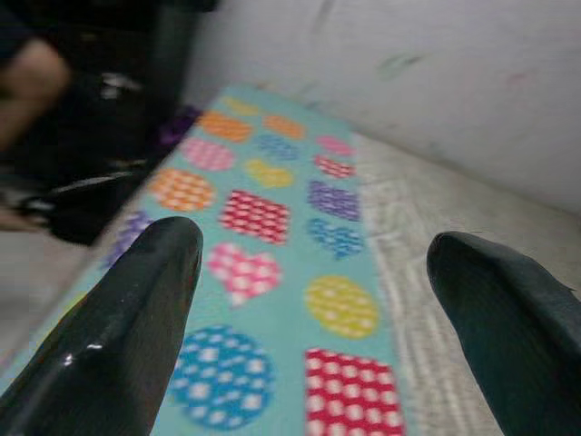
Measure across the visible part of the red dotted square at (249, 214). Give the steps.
Actual size ≈ 13.1 cm
Edge pixels: (225, 206), (287, 227)
Size in pixels = √((287 − 225)² + (227 − 206)²) = 65 px
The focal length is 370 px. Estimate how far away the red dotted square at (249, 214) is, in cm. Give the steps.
Depth = focal length × actual size / size in pixels = 370 × 13.1 / 65 = 74.6 cm
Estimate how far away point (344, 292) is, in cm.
65.9
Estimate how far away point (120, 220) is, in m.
0.61
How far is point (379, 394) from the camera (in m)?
0.51
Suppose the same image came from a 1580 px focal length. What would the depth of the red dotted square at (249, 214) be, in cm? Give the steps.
Depth = focal length × actual size / size in pixels = 1580 × 13.1 / 65 = 318.4 cm
